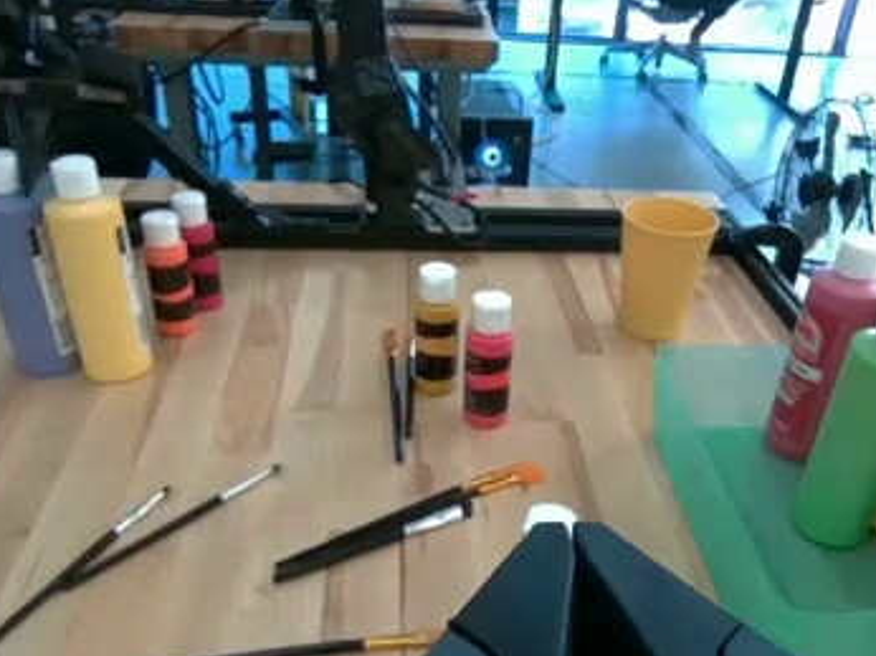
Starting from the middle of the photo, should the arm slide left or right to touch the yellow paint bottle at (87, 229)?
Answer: left
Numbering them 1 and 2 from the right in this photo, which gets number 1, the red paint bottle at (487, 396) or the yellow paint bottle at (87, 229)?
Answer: the red paint bottle
